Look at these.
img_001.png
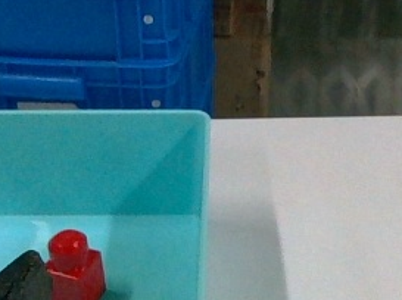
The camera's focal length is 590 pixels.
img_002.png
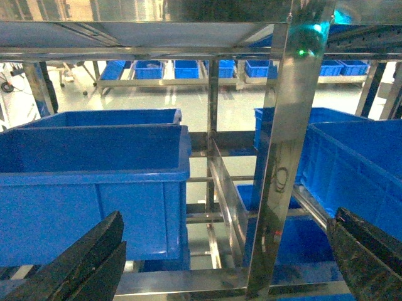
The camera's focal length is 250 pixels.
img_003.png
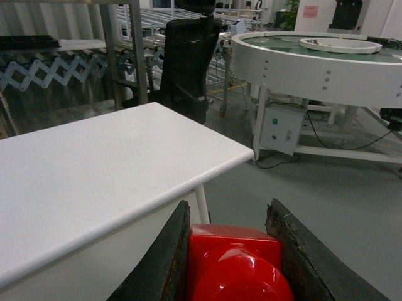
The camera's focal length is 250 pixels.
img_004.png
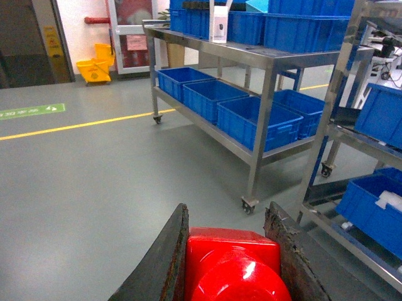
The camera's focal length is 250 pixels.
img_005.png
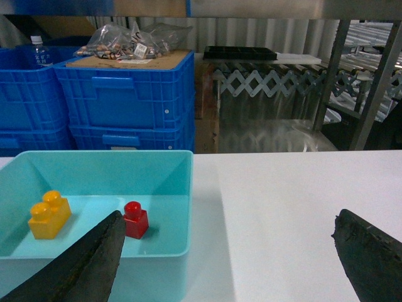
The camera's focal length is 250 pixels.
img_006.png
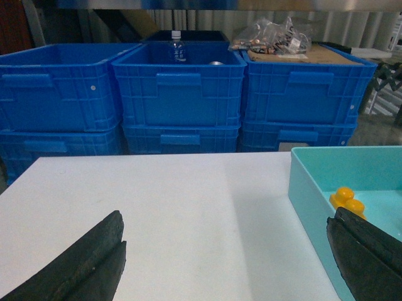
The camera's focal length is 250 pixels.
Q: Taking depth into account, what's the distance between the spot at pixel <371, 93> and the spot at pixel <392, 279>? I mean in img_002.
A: about 1150 millimeters
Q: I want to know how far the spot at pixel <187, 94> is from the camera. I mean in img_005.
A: about 783 millimeters
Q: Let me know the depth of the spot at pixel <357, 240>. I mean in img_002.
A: about 83 millimeters
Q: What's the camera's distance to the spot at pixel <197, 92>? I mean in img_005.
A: about 1063 millimeters
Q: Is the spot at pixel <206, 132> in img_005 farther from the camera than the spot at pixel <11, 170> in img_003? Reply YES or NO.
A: YES
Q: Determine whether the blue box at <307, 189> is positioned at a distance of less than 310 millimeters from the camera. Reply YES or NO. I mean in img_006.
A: NO
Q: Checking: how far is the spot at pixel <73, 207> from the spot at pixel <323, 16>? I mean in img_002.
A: about 405 millimeters
